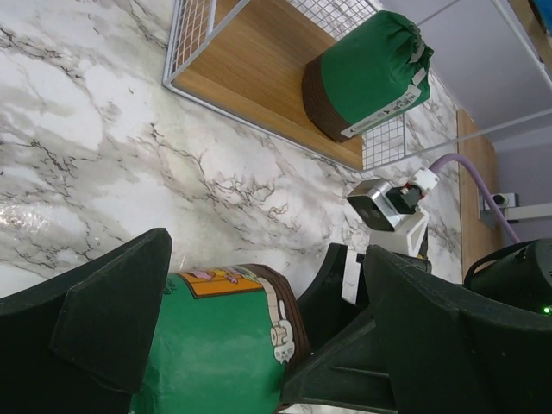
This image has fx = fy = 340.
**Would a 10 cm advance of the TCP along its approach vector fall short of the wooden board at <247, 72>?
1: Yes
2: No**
1

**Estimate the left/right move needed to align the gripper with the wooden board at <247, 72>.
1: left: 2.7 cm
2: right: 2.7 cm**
1

